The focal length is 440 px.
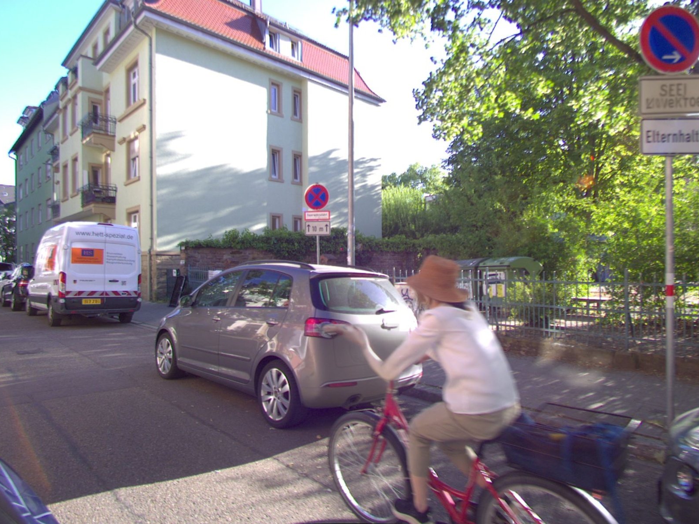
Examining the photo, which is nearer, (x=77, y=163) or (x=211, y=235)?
(x=211, y=235)

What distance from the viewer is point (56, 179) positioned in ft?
103

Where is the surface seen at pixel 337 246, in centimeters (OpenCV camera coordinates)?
(-55, -68, 1988)

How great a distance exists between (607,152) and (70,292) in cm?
1926

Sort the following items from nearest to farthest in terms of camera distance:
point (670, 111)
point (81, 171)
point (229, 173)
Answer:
point (670, 111), point (229, 173), point (81, 171)

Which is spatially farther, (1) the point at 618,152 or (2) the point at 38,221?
(2) the point at 38,221

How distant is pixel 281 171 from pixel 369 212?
6.32m

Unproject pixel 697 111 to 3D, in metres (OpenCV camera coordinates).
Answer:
(3.07, -1.29, 3.82)

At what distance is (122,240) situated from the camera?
1201cm

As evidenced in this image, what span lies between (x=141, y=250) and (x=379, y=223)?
55.0 feet

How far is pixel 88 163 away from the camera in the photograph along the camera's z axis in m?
22.7

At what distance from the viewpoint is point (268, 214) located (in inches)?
860

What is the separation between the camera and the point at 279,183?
22346 millimetres

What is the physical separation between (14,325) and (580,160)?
18100 millimetres

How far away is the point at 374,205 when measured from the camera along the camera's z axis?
26.7 metres

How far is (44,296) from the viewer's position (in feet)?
39.3

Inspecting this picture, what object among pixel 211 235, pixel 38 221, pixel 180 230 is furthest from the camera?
pixel 38 221

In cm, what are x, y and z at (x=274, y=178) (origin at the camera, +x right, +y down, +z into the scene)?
(-385, -415, 2221)

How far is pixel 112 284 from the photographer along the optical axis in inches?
458

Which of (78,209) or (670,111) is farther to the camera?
(78,209)

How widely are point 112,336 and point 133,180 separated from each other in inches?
479

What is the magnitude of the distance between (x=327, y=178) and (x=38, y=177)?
1090 inches

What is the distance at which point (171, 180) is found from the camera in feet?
60.4
